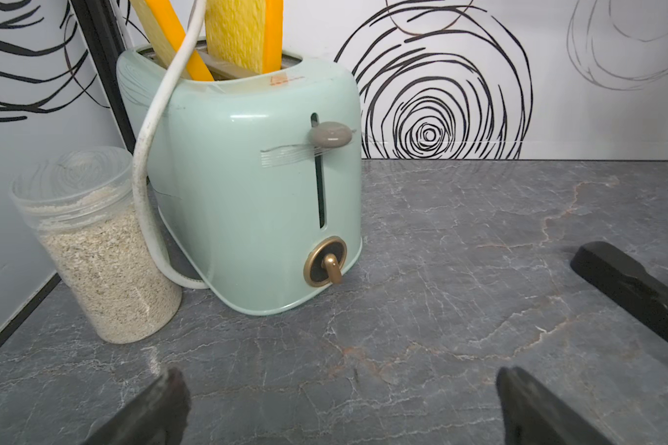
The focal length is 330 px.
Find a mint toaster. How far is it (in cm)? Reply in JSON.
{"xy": [254, 155], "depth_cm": 19.4}
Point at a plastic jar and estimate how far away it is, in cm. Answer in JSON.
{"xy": [71, 196], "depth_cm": 18.8}
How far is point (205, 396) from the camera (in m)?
0.216
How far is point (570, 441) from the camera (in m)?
0.066
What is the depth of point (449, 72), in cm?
46.8
